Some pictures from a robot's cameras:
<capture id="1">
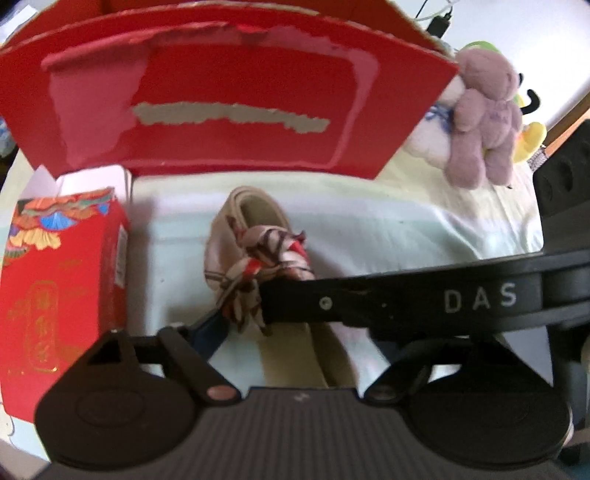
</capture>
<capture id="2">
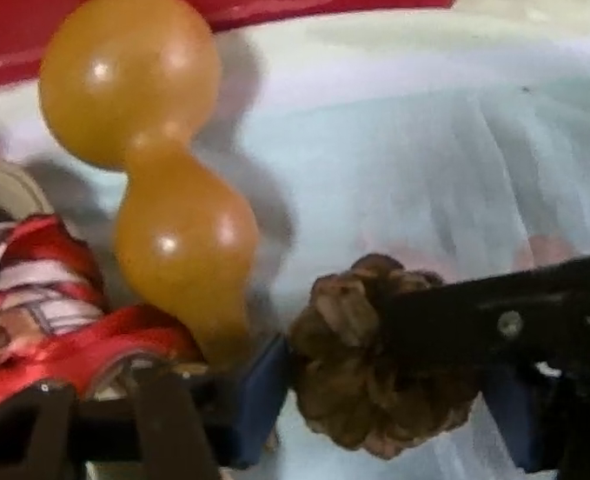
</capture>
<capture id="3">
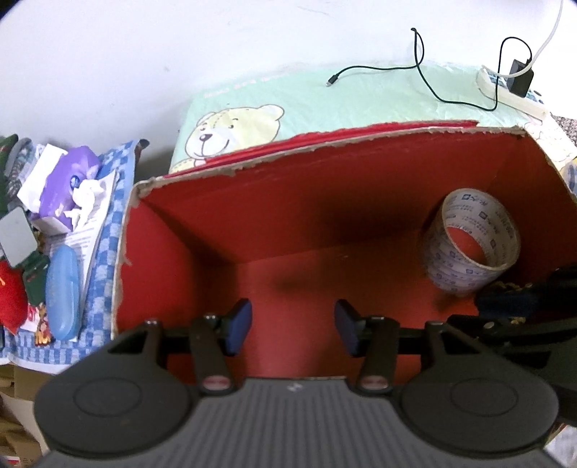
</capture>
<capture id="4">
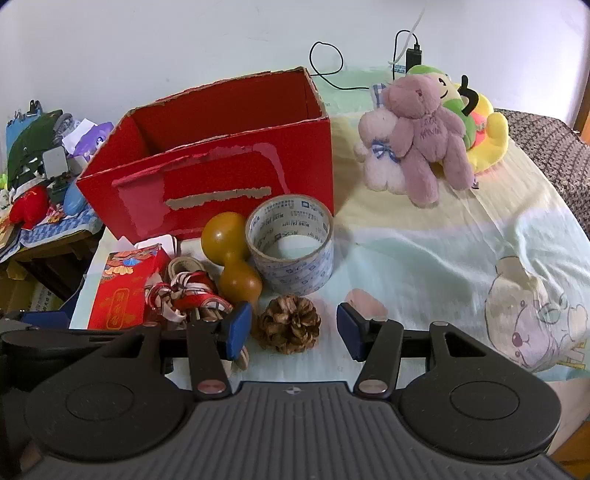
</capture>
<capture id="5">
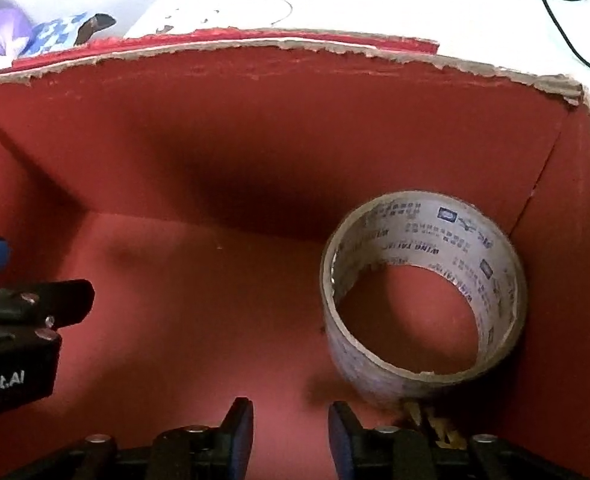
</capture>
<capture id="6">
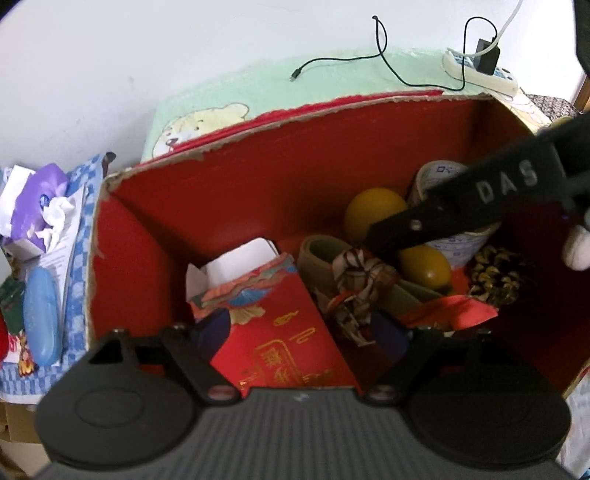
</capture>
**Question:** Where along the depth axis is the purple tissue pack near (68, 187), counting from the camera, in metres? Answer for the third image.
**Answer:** 0.309 m

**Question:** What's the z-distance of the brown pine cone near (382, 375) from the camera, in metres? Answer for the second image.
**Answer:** 0.145 m

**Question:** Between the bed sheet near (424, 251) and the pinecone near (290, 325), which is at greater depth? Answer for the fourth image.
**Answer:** the bed sheet

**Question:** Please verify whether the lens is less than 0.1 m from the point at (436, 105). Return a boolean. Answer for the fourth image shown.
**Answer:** false

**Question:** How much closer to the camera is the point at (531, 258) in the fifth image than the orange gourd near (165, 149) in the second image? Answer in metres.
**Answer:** 0.027 m

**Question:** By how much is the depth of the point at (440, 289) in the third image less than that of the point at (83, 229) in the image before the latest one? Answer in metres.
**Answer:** 0.054 m

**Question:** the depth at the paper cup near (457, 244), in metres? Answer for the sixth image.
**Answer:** 0.187 m

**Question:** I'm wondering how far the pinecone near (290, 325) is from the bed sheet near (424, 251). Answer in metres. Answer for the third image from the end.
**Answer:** 0.169 m

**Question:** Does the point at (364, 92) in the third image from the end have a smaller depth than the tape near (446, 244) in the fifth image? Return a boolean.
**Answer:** false

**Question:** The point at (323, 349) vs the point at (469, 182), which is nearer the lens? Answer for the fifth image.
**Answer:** the point at (469, 182)

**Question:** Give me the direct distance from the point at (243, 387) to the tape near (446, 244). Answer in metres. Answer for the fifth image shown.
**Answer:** 0.119 m

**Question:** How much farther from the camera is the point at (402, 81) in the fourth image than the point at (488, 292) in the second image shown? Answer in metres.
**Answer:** 0.164 m

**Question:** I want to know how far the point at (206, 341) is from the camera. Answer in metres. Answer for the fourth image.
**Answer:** 0.076 m

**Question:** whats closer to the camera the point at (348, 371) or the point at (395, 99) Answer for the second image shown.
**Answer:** the point at (348, 371)

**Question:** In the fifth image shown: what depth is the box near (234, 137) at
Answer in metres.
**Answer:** 0.184 m

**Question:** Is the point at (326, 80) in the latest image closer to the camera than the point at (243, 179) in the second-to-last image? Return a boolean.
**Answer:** false

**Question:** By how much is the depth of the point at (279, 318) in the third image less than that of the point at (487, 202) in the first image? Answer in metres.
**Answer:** 0.051 m

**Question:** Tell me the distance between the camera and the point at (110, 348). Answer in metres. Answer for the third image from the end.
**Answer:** 0.063 m

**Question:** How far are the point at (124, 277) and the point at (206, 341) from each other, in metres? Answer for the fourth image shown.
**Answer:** 0.195 m

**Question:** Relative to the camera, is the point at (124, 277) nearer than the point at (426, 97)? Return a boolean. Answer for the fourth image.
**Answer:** true

